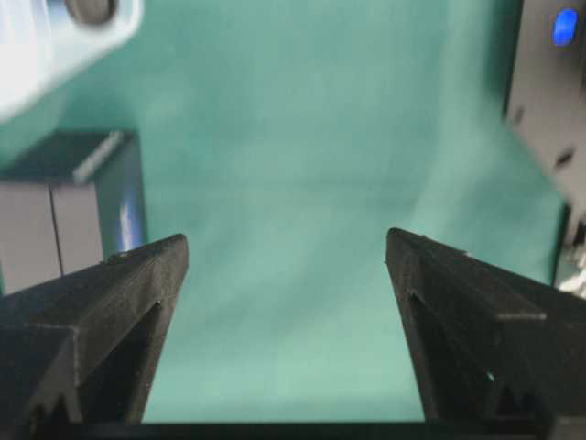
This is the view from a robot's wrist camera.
Q: Compute the depth of point (39, 244) in camera coordinates. No need to be exact.
A: ~29 centimeters
Q: Compute the depth of point (389, 356) in camera coordinates. No need to be exact.
A: ~43 centimeters
Q: Compute the depth of point (502, 105) in camera coordinates. No need to be exact.
A: ~35 centimeters
Q: Compute the depth of point (555, 23) in camera coordinates. No need to be exact.
A: ~31 centimeters
Q: Compute the depth of point (79, 231) in camera coordinates. No need to be exact.
A: ~29 centimeters
